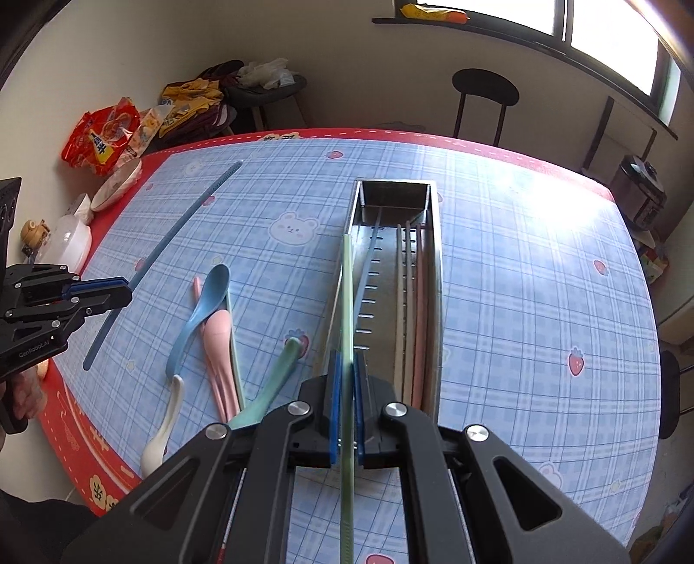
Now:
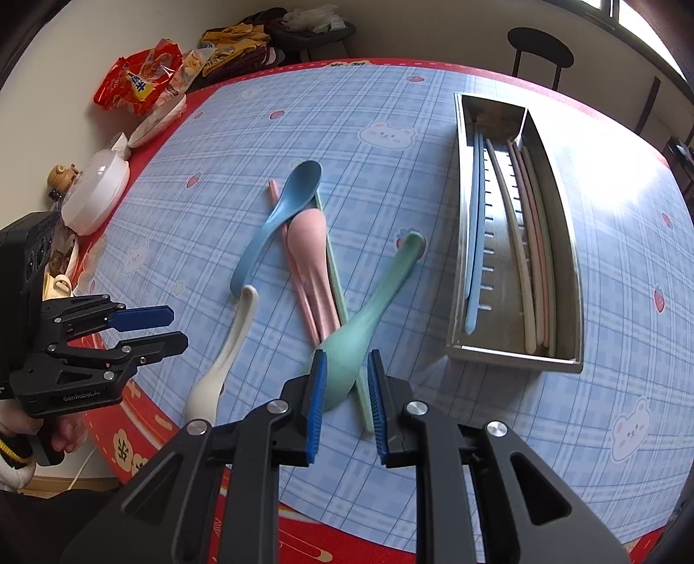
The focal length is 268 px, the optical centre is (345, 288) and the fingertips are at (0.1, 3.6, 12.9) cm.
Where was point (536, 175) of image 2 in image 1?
[428, 260]
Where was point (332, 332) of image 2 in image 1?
[233, 416]
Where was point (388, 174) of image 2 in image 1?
[286, 273]
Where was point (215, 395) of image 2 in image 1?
[160, 455]
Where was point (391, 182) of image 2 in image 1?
[288, 282]
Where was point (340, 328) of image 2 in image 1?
[239, 413]
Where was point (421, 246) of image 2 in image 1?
[299, 350]
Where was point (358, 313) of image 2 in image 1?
[252, 402]
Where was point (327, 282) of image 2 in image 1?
[231, 376]
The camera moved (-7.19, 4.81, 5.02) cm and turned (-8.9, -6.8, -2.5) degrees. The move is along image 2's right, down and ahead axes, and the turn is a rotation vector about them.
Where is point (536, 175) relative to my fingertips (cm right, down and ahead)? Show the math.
In image 1: (428, 260)
Lens distortion: too large to triangulate
Estimated depth ≈ 20.0 cm
Right of the camera ≈ 19.3 cm
Down from the camera ≈ -11.4 cm
Offset = (right, down, depth) - fingertips = (19.3, -11.4, 20.0) - (0.1, 3.6, 12.9) = (19.2, -15.0, 7.1) cm
Between the fingers? no
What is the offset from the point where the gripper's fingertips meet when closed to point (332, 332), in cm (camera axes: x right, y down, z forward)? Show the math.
In image 1: (233, 416)
Lens distortion: too large to triangulate
Estimated depth ≈ 19.2 cm
Right of the camera = (x - centre x) · depth / focal length = (332 - 345) · 19.2 / 268 = -0.9 cm
Down from the camera = (y - centre y) · depth / focal length = (332 - 288) · 19.2 / 268 = 3.2 cm
Offset = (right, down, depth) - fingertips = (-0.9, 3.2, 19.2) - (0.1, 3.6, 12.9) = (-1.0, -0.4, 6.3) cm
Between the fingers? no
